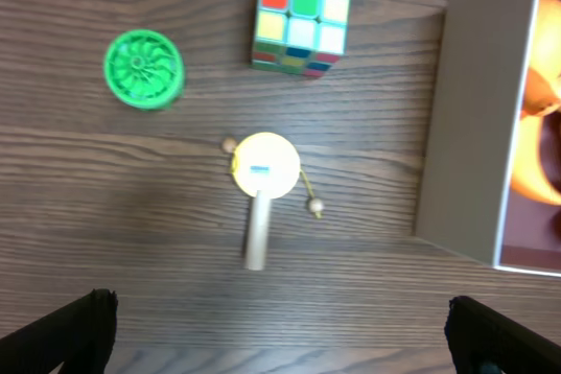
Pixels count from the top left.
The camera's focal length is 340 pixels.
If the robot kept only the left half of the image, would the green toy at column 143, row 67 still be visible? yes
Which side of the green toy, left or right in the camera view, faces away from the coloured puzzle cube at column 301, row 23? left
